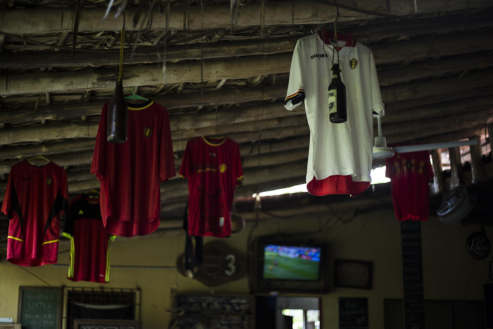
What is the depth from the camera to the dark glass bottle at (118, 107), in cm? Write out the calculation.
Edge pixels: (119, 79), (117, 143)
True size across the view ≈ 36.0 cm
Size in pixels = √((119 - 117)² + (143 - 79)²) = 64 px
Focal length ≈ 540 px
Depth = focal length × true size / size in pixels = 540 × 36.0 / 64 = 303.8 cm
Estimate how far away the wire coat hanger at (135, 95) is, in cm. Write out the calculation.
Edge pixels: (125, 97), (148, 99)
True size across the view ≈ 18.4 cm
Size in pixels = √((148 - 125)² + (99 - 97)²) = 23 px
Depth = focal length × true size / size in pixels = 540 × 18.4 / 23 = 432.0 cm
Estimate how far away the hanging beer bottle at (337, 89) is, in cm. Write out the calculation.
Edge pixels: (335, 63), (338, 123)
True size across the view ≈ 33.6 cm
Size in pixels = √((338 - 335)² + (123 - 63)²) = 60 px
Depth = focal length × true size / size in pixels = 540 × 33.6 / 60 = 302.4 cm
